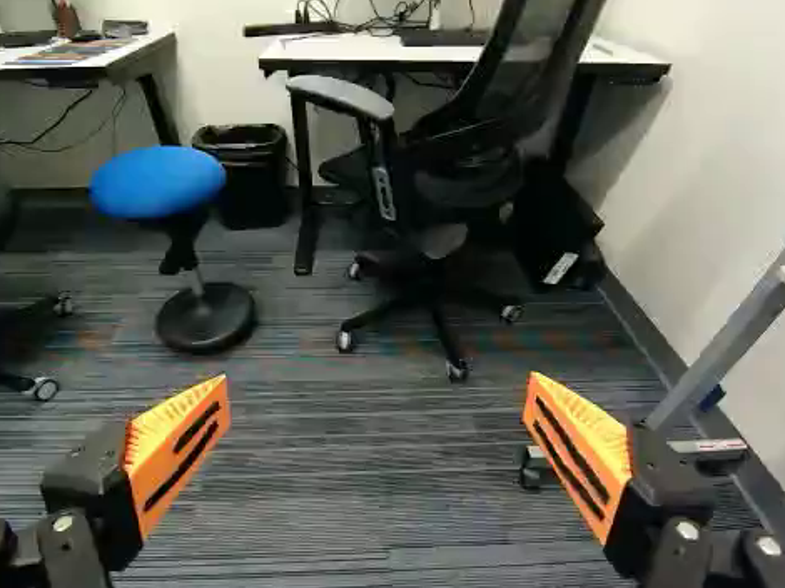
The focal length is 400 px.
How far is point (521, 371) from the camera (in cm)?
128.1
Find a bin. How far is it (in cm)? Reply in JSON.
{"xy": [254, 196], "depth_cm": 180.7}
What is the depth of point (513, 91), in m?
0.815
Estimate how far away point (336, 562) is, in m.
0.868
